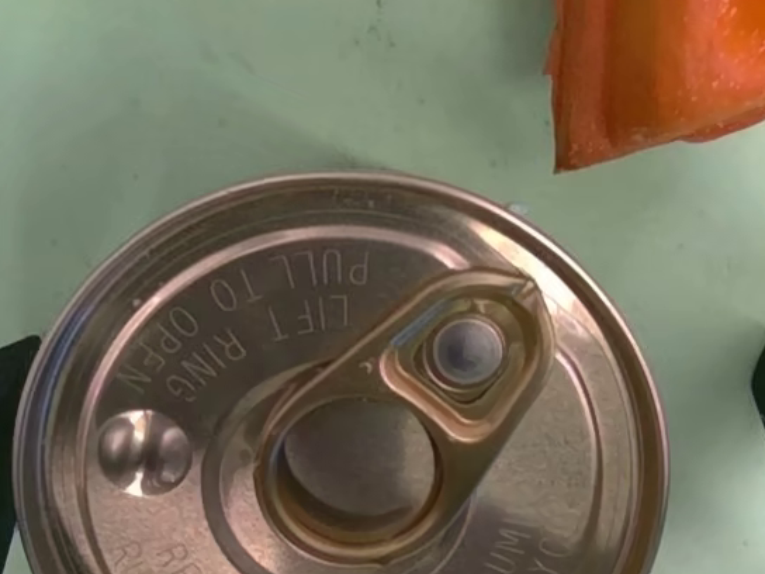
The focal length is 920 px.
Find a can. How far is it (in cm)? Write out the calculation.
Position in the image: (343, 469)
Endpoints: (16, 470), (667, 470)
Size in pixels = 667 − 16 = 651 px
True size ≈ 6.6 cm
Distance = focal length × true size / size in pixels = 920 × 6.6 / 651 = 9.3 cm
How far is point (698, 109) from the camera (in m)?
0.084
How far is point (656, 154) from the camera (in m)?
0.115
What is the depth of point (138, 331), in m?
0.089
